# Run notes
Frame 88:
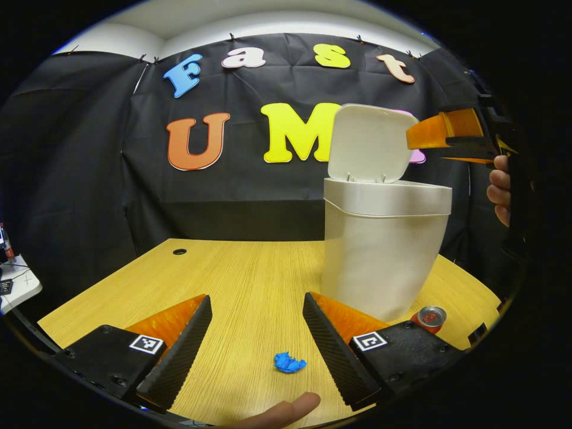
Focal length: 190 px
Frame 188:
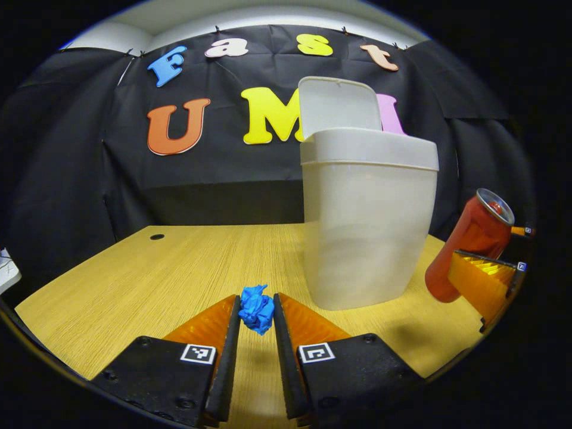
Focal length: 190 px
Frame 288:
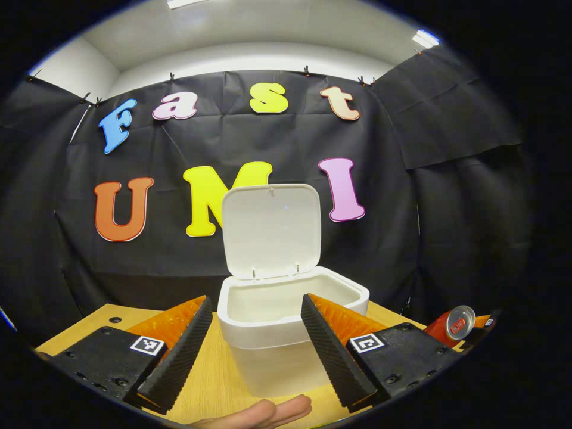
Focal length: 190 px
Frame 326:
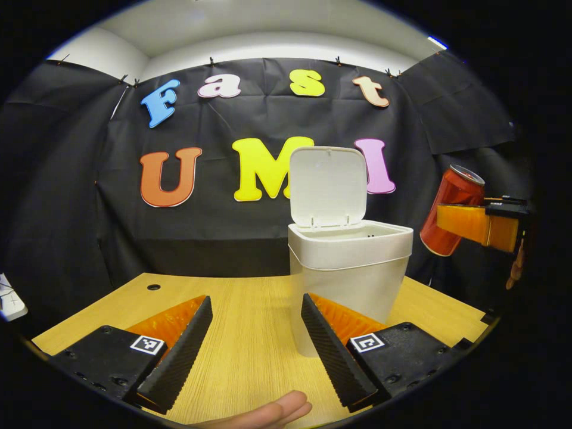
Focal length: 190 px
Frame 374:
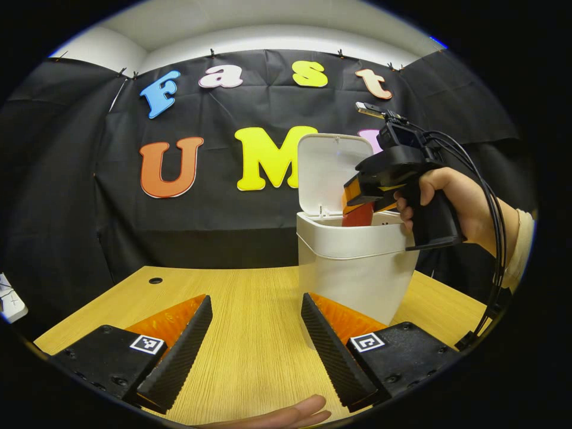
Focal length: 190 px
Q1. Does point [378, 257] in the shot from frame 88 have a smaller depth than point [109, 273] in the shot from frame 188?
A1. Yes.

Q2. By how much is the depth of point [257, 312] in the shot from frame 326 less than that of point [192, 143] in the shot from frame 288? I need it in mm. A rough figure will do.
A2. 193 millimetres.

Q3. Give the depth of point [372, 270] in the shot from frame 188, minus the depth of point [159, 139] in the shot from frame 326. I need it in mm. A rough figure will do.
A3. -420 millimetres.

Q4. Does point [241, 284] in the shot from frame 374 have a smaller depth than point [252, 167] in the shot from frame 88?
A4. Yes.

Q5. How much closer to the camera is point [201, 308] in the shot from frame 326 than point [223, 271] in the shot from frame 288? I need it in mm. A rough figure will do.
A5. 484 millimetres.

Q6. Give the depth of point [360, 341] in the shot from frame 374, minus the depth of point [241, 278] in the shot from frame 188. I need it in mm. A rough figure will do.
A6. -279 millimetres.

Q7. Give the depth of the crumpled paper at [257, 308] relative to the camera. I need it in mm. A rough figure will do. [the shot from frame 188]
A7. 118 millimetres.

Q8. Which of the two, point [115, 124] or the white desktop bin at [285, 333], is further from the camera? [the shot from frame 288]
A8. Point [115, 124].

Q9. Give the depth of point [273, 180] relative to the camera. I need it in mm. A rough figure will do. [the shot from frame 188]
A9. 650 millimetres.

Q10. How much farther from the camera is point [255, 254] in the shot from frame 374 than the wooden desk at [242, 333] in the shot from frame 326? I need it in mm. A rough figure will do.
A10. 340 millimetres.

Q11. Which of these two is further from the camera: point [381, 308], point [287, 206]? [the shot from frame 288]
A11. Point [381, 308].

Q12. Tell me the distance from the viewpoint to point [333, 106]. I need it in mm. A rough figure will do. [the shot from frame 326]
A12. 810 millimetres.

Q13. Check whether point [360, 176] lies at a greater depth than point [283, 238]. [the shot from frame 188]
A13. No.

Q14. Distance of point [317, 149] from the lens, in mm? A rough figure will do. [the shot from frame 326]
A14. 387 millimetres.

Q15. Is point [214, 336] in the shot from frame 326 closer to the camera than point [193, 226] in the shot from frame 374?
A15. Yes.

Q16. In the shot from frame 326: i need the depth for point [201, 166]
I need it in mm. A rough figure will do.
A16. 686 millimetres.

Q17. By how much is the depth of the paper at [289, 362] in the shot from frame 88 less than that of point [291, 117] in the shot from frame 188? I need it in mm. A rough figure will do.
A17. 435 millimetres.

